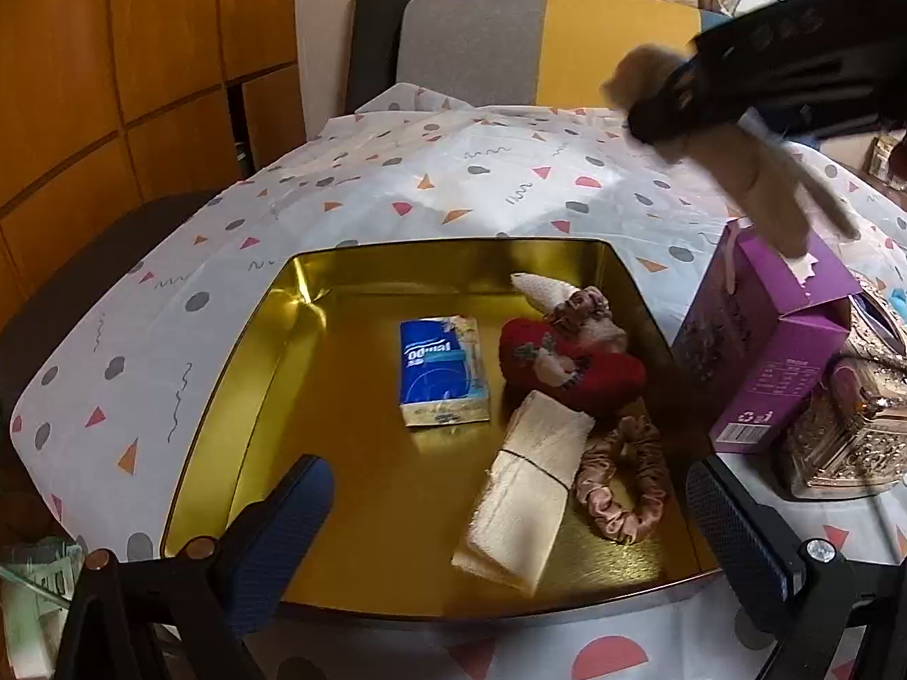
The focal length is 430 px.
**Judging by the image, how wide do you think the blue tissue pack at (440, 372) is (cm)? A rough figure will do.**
Roughly 5 centimetres.

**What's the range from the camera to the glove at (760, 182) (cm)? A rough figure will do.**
It's about 13 centimetres away.

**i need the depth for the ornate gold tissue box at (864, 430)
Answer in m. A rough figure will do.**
It's roughly 0.18 metres from the lens.

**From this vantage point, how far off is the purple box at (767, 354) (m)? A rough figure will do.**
Around 0.20 metres.

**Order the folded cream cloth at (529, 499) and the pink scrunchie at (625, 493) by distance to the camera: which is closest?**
the folded cream cloth

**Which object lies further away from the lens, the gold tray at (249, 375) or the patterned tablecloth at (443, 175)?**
The patterned tablecloth.

